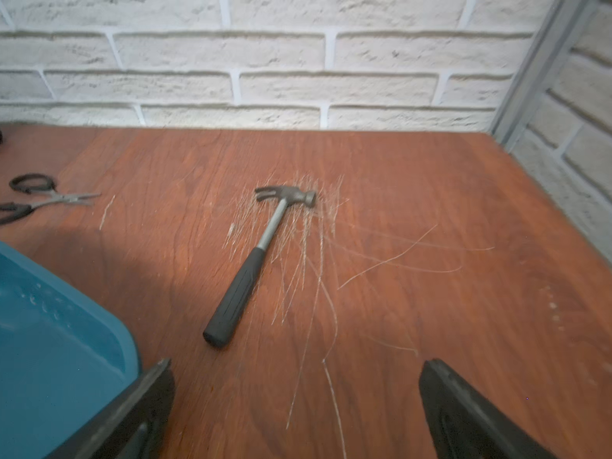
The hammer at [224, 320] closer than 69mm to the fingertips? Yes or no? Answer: no
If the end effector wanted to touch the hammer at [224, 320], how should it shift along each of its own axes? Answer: left by 56mm, then down by 48mm, then forward by 76mm
